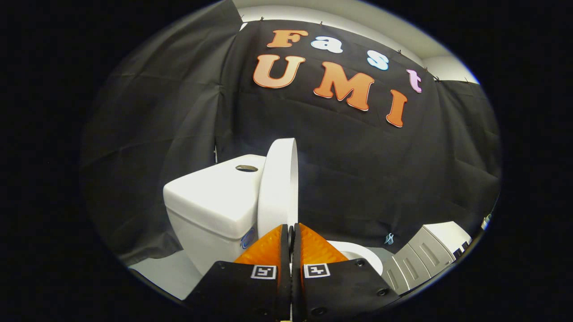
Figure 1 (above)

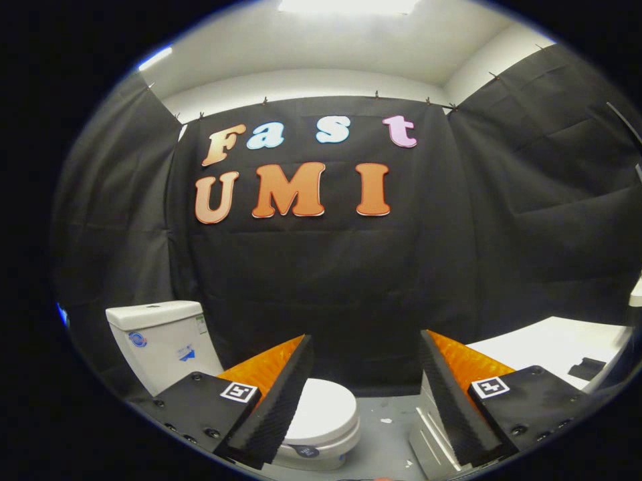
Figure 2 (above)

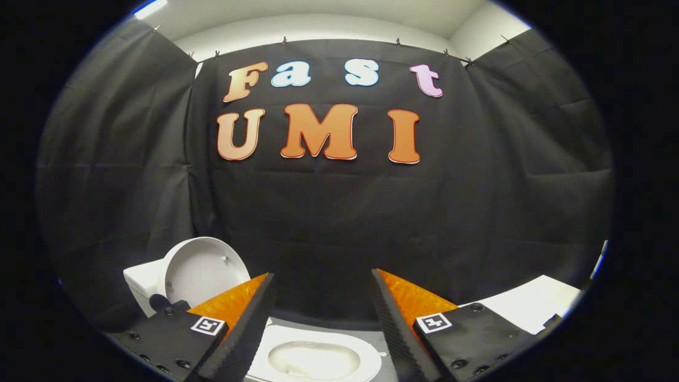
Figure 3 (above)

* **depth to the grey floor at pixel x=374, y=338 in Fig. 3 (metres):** 0.886
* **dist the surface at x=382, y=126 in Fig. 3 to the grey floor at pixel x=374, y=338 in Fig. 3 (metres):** 1.440
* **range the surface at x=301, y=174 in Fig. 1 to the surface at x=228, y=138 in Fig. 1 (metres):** 0.638
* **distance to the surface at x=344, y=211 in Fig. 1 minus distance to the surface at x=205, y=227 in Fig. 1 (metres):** 0.919
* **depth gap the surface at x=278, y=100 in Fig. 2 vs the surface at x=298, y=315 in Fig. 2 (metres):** 0.204
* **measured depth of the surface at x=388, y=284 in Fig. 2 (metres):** 1.097
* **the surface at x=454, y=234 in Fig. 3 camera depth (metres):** 1.010
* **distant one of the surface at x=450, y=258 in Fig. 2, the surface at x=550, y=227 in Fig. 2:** surface at x=450, y=258 in Fig. 2
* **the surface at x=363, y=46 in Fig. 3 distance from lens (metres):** 1.059
